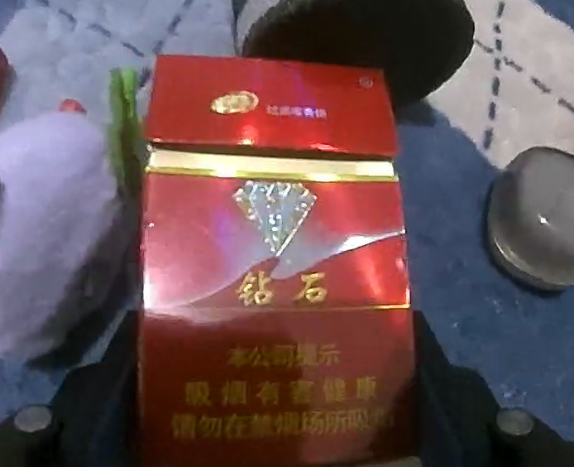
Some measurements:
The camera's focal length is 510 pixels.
Prompt: Which is nearest the camera out of point (467, 90) and the lilac plush toy located at (27, 246)? Return JSON.
Response: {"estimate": "lilac plush toy located at (27, 246)"}

Prompt: Work out how far the large red cigarette carton located at (270, 276) is from the camera's viewpoint. Use mm. A rough figure will do. Return JSON.
Response: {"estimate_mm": 97}

Prompt: Tell me which of point (74, 53) and point (32, 332) sits nearer to the lens. Return JSON.
Response: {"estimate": "point (32, 332)"}

Prompt: Depth estimate for point (274, 201), please. Use mm. A rough figure will do. Return JSON.
Response: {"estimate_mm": 102}

Prompt: What's the spatial distance between the large red cigarette carton located at (270, 276) and the lilac plush toy located at (27, 246) (mm)? A rough figure will do. Return JSON.
Response: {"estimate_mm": 47}

Prompt: Range to point (184, 31) (mm)? A rough figure will do. Return JSON.
Response: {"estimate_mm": 161}

Prompt: Checking: how far is point (368, 393) from my camera right now (mm)? A rough figure will do. Return JSON.
Response: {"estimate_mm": 96}

Prompt: Point (113, 388): less than 100 mm from camera? Return JSON.
Response: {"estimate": true}

